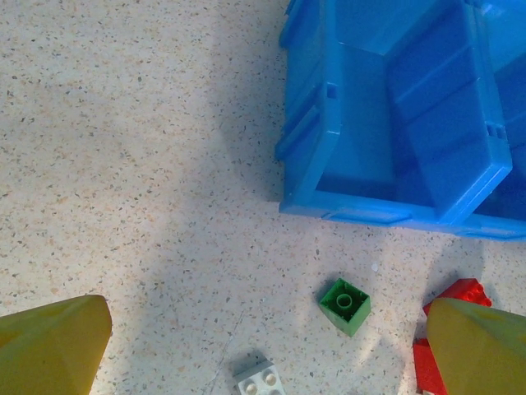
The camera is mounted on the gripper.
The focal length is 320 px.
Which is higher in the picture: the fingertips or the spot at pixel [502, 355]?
the fingertips
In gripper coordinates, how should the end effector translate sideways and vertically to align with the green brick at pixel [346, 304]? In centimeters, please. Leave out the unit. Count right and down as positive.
[7.0, 14.1]
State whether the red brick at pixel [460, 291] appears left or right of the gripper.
right
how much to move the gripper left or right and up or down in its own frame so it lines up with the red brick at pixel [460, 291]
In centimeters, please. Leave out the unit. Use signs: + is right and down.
[19.5, 15.7]
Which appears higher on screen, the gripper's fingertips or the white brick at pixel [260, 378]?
the gripper's fingertips
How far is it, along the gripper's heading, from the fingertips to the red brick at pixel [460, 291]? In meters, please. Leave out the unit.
0.177
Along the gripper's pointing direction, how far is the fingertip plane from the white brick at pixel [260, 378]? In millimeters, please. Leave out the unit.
86
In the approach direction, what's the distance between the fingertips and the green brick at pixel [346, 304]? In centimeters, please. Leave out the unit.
14.2
